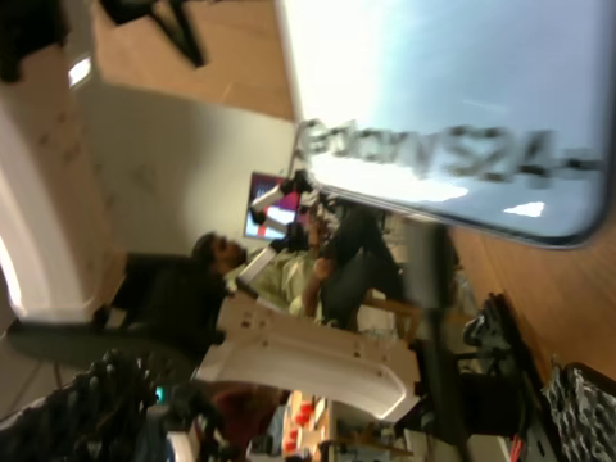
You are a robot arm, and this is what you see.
Tell me how to nudge the arm so it's aiming right at the phone.
It needs 17 mm right and 63 mm up.
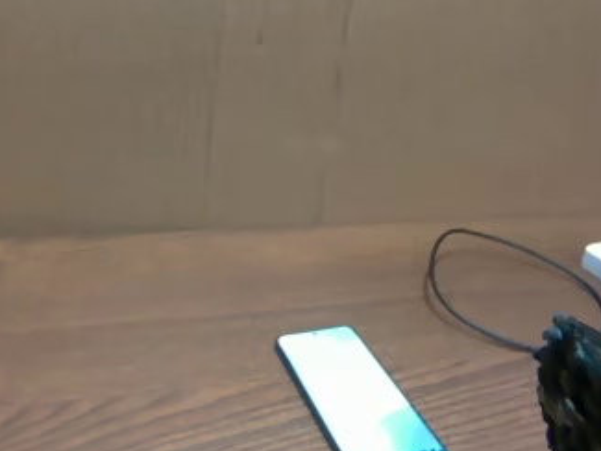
Tell me how to nudge the arm so it's aiming right at the phone.
It needs 115 mm right and 306 mm down.
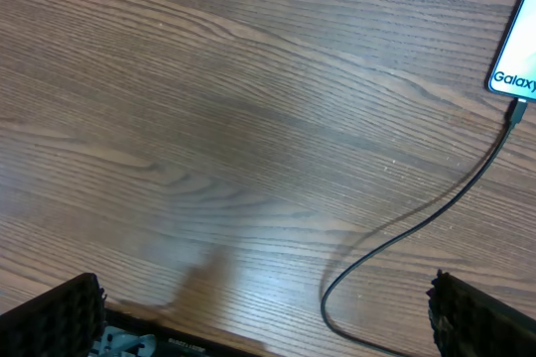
Tell me how to nudge the arm so it's aiming right at the phone.
It needs 255 mm right and 34 mm up.
